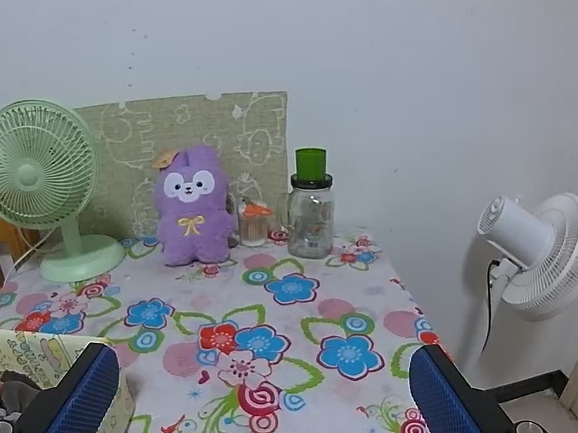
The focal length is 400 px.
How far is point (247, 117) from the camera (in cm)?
74.4
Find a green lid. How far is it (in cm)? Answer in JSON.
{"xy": [310, 160], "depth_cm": 64.6}
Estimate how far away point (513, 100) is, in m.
0.74
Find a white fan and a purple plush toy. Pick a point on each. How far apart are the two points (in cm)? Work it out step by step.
White fan: pixel (550, 248), depth ≈ 65.6 cm
Purple plush toy: pixel (195, 224), depth ≈ 68.0 cm
Gap across the image ≈ 70.3 cm
Depth gap = 68.0 − 65.6 = 2.4 cm
Distance = √(gap across the image² + depth gap²) = √(70.3² + 2.4²) = 70.3 cm
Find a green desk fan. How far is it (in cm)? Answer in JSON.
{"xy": [35, 160], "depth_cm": 52.2}
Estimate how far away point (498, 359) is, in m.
1.05
